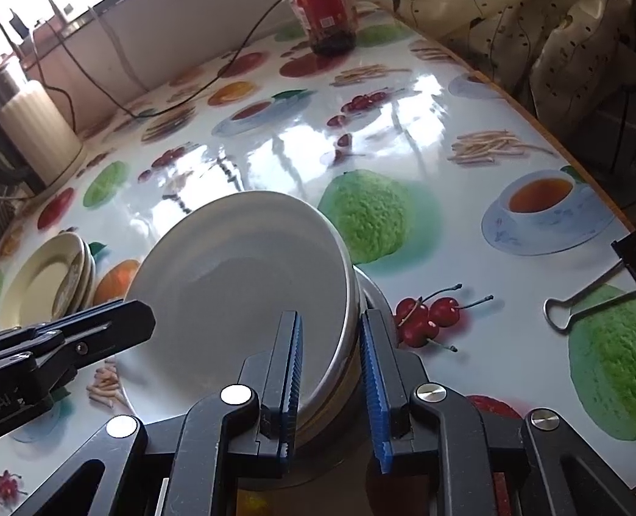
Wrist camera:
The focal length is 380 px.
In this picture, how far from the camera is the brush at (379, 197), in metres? The camera can't see the brush from here.
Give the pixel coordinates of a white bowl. (240, 280)
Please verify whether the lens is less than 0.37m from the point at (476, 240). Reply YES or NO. YES
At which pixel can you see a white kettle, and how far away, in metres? (27, 128), 0.439m
